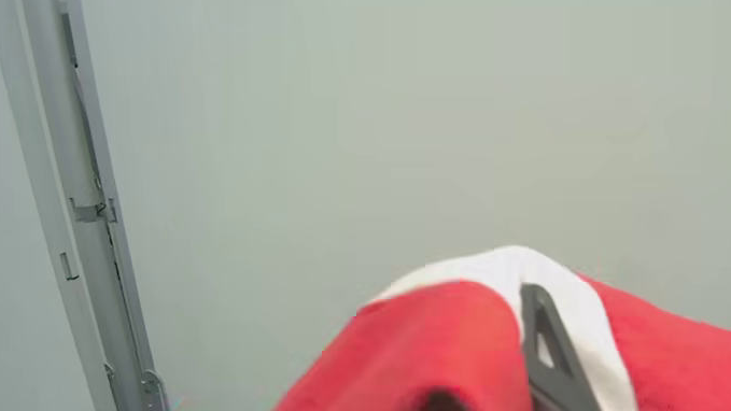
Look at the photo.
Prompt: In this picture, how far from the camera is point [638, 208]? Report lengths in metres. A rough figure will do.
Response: 0.49 metres

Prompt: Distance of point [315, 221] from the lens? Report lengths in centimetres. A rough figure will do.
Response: 66 centimetres

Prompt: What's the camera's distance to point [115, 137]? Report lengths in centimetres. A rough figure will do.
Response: 74 centimetres

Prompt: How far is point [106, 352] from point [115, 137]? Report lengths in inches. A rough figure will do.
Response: 11 inches

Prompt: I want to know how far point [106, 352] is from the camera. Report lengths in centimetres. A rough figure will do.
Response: 77 centimetres

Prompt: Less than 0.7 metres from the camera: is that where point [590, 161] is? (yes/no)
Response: yes

